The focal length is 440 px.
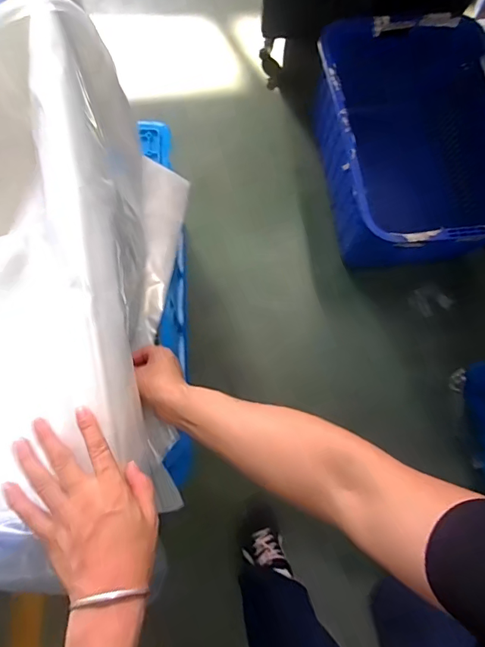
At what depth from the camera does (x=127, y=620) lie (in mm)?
365

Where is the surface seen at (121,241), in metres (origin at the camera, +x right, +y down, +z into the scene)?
(-0.160, -0.110, 0.559)

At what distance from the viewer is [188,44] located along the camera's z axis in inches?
63.71

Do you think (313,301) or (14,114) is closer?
(14,114)

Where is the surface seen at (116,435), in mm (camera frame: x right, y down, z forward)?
(-123, 105, 443)

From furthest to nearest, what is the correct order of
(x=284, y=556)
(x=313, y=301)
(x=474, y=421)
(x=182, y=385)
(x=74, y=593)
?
(x=313, y=301)
(x=474, y=421)
(x=284, y=556)
(x=182, y=385)
(x=74, y=593)

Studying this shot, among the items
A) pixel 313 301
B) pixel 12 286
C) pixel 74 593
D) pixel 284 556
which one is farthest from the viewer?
pixel 313 301

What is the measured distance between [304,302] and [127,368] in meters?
1.104

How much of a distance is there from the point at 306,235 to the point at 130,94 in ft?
3.217

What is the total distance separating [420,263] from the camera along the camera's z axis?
5.031 feet

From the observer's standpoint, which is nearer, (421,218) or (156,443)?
(156,443)

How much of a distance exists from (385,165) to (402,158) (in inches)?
2.73

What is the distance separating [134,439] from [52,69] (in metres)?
0.463

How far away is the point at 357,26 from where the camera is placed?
1191 mm

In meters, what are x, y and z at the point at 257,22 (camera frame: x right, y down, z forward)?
(0.058, -1.153, 1.507)

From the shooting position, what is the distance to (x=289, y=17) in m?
1.391

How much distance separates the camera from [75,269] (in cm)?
45.9

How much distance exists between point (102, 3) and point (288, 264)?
1347 mm

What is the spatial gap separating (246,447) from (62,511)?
0.172 metres

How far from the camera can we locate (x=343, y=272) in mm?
1433

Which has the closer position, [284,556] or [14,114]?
[14,114]

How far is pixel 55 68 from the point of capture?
51.1 centimetres

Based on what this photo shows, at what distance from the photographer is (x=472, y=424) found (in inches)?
52.68
